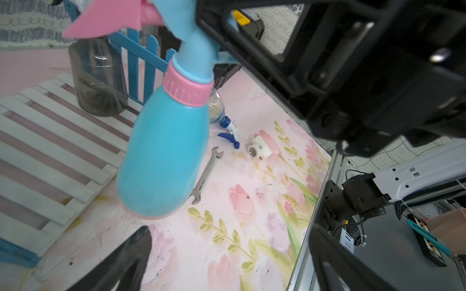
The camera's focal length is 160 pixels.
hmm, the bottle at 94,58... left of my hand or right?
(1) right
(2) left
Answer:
(2) left
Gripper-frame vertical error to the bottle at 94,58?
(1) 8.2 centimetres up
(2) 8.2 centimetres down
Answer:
(1) 8.2 centimetres up
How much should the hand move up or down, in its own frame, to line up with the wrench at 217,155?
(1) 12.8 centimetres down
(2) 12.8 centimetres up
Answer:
(1) 12.8 centimetres down
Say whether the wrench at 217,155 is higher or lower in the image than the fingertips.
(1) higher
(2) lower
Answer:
(1) higher
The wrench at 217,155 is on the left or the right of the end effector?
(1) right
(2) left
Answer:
(2) left
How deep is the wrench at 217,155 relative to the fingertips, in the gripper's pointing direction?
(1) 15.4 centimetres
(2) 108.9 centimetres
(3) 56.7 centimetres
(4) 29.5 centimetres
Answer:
(4) 29.5 centimetres
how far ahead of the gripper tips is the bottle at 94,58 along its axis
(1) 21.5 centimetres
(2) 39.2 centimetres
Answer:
(1) 21.5 centimetres
